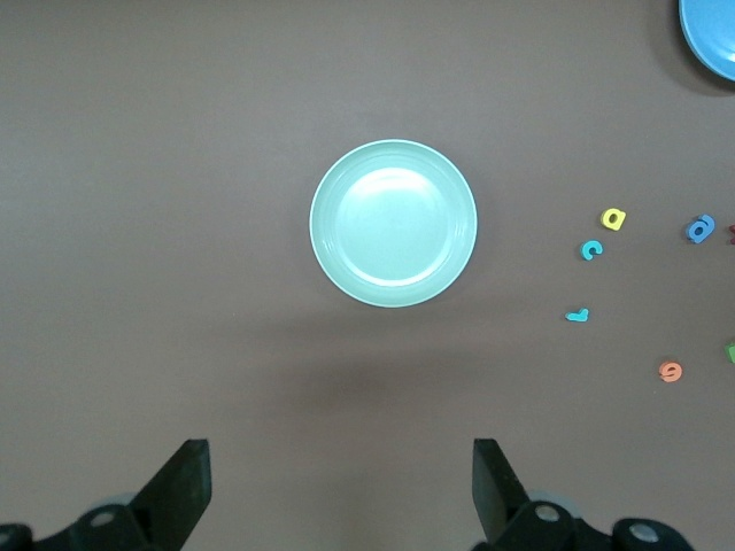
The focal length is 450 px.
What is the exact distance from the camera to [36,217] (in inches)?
21.62

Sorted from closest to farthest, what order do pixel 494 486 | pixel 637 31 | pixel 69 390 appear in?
pixel 494 486 → pixel 637 31 → pixel 69 390

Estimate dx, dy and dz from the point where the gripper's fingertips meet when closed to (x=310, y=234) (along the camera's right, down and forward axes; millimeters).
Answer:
(-64, -119, 386)

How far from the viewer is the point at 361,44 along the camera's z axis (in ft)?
1.707

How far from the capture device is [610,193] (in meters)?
0.545

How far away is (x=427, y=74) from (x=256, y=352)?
404 millimetres

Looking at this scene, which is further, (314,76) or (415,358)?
(415,358)

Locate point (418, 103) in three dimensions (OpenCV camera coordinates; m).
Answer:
(0.057, -0.211, 0.530)

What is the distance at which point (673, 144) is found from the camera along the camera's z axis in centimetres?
53.6

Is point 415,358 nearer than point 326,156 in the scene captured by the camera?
No

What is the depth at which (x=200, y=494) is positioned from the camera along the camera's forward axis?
143mm

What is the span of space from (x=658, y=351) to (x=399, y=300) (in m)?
0.348

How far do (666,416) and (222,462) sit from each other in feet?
1.957

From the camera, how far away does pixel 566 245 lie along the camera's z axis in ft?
1.818

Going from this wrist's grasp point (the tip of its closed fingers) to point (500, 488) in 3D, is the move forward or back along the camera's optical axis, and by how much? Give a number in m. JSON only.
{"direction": "back", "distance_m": 0.047}

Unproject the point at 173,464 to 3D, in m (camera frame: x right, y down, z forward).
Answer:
(-0.058, 0.054, 0.131)

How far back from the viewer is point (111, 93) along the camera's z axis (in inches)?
20.79

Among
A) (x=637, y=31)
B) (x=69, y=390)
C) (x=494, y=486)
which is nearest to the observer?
(x=494, y=486)

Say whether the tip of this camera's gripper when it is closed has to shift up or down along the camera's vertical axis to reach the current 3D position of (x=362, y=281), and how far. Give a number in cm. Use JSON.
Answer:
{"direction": "up", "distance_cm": 6.1}

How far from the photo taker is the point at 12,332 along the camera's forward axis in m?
0.570

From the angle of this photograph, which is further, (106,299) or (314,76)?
(106,299)

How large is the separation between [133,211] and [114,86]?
14.9cm

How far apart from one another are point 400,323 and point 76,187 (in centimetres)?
43.5

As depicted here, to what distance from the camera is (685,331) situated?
570 millimetres

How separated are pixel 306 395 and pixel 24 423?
378 mm

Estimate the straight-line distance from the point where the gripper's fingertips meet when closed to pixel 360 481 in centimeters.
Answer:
48.3

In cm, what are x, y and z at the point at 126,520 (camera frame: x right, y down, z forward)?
(-5.7, 5.6, 10.3)
